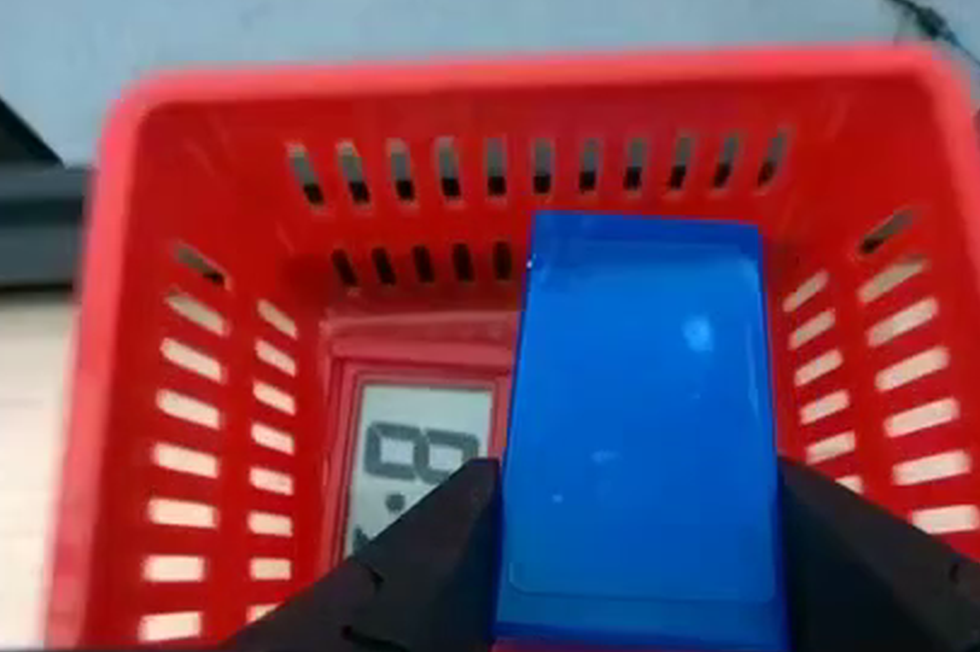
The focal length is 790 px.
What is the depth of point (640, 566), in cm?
9.1
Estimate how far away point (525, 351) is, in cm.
10.5
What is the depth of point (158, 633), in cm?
10.2
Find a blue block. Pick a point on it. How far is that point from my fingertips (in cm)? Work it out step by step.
Where the fingertips would meet: at (624, 486), depth ≈ 11.0 cm
Blue block: at (638, 460), depth ≈ 9.7 cm
Ahead = object depth - fingertip depth = 9.7 - 11.0 = -1.3 cm
Right of the fingertips ≈ 0.1 cm
Down from the fingertips ≈ -0.5 cm
Distance = sqrt(ahead^2 + right^2 + down^2) = sqrt((-1.3)^2 + 0.1^2 + (-0.5)^2) = 1.4 cm
